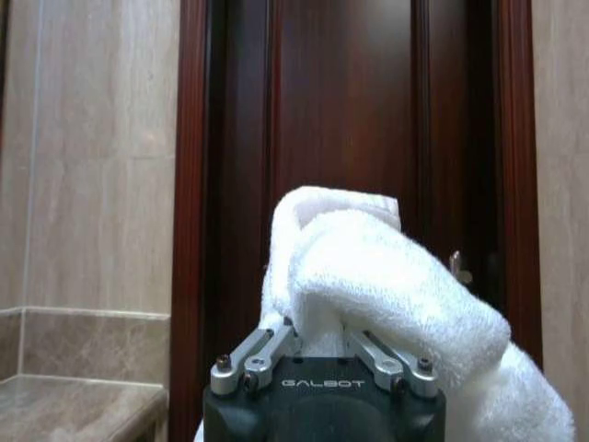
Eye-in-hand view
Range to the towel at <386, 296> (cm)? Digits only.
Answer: 16.4
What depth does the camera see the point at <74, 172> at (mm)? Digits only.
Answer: 752
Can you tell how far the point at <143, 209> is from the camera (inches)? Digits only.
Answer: 29.0
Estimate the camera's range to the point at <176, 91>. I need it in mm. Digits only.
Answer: 754
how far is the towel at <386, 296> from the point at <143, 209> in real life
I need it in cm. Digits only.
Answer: 71.9
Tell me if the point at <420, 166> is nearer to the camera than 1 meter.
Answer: yes
